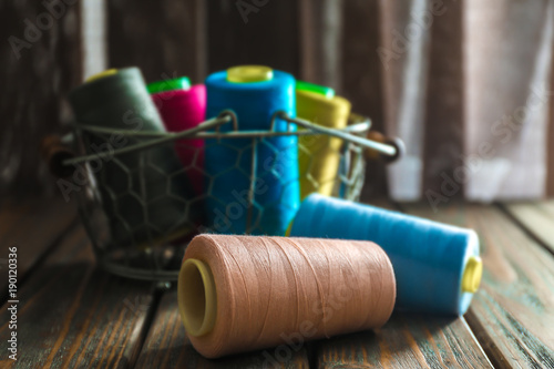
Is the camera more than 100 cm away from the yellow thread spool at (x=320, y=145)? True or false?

false

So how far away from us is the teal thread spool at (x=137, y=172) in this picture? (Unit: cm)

62.0 cm

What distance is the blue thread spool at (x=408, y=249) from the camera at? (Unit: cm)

58.0 cm

